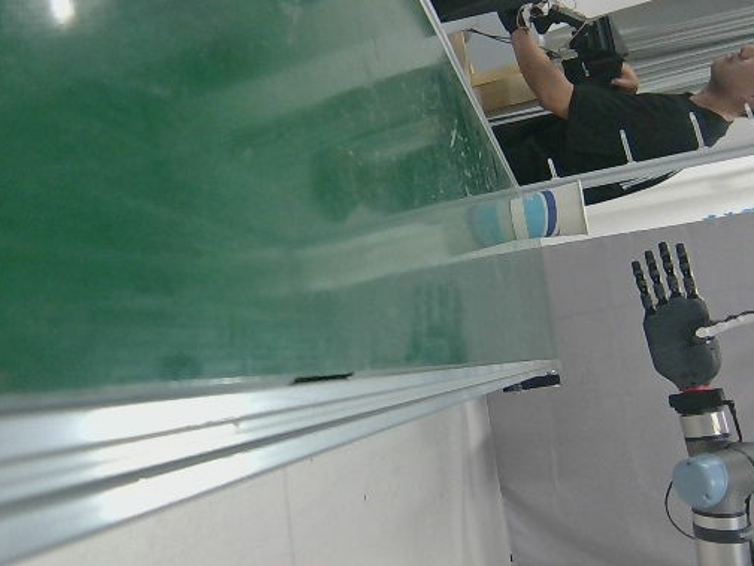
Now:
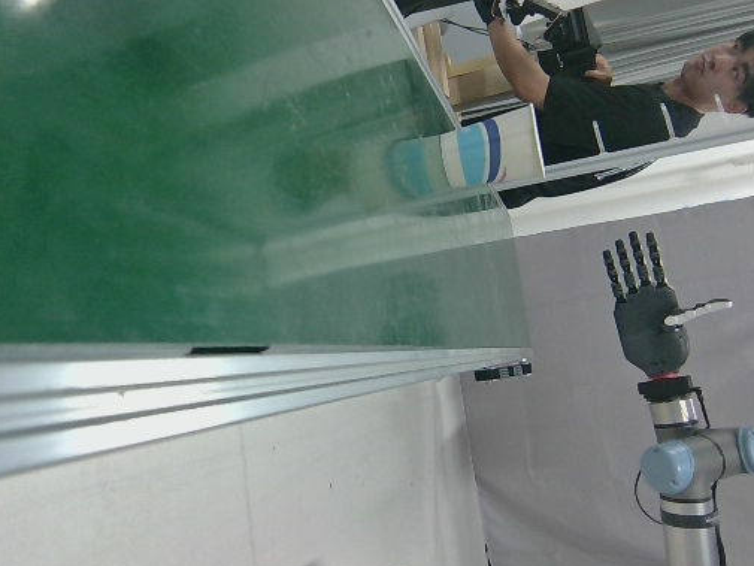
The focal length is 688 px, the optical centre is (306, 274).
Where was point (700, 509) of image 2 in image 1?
[734, 524]
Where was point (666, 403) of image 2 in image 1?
[697, 416]
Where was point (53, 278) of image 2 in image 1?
[182, 317]
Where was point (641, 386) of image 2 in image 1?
[672, 398]
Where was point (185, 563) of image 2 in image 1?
out of view
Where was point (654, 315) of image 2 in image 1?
[685, 327]
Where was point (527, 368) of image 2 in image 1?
[555, 379]
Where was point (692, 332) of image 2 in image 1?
[723, 344]
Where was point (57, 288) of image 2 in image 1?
[185, 327]
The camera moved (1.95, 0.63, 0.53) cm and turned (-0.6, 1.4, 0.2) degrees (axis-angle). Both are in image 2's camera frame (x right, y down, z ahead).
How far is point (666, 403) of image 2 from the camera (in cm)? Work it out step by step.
Same point in image 1: (697, 416)
Lens distortion: small
Without the rotation = (697, 416) rotated by (0.6, -1.4, -0.2) degrees = (675, 405)
Parallax in x = 675 - 666 = 9 px, too small to triangulate
Estimated depth ≈ 119.9 cm
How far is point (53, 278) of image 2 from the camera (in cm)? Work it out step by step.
Same point in image 1: (182, 317)
Lens distortion: small
Without the rotation = (182, 317) rotated by (0.6, -1.4, -0.2) degrees = (165, 310)
Parallax in x = 165 - 53 = 112 px
Pixels from centre = 165 - 306 = -141 px
Depth = (focal length · move right - pixels from centre · move ahead) / parallax = (688 · 1.95 - (-141) · 0.53) / 112 = (1341.6 - (-74.73)) / 112 = 1416.33 / 112 = 12.6 cm
